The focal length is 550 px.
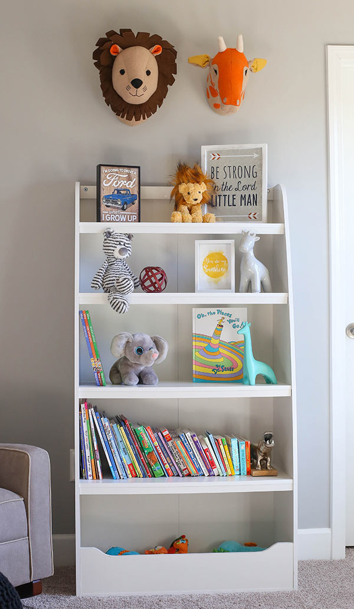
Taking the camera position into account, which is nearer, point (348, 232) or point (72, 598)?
point (72, 598)

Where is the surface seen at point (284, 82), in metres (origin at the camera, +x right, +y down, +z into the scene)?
(0.44, -0.92, 2.27)

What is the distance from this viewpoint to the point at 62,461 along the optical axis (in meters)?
2.20

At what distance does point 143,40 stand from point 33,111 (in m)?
0.51

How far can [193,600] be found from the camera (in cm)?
186

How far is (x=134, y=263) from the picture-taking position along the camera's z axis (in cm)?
220

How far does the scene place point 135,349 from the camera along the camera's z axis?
6.53ft

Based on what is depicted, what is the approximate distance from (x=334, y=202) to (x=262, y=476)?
114 centimetres

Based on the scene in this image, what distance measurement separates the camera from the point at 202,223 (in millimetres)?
2006

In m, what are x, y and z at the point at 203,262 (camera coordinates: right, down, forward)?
(0.10, -0.16, 2.08)

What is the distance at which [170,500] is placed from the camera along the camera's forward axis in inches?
85.6

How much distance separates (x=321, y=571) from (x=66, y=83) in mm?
2151

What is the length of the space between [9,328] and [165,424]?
73 centimetres

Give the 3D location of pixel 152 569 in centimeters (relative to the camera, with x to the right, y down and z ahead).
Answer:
(-8, 92, 191)

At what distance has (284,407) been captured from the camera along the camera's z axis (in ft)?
6.83

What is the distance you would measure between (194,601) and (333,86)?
2036 millimetres

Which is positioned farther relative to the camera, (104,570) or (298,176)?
(298,176)

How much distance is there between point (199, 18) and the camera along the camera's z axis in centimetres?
223

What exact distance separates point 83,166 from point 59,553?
1.54 m

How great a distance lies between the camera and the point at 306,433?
7.45 feet

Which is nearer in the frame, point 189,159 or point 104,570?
point 104,570
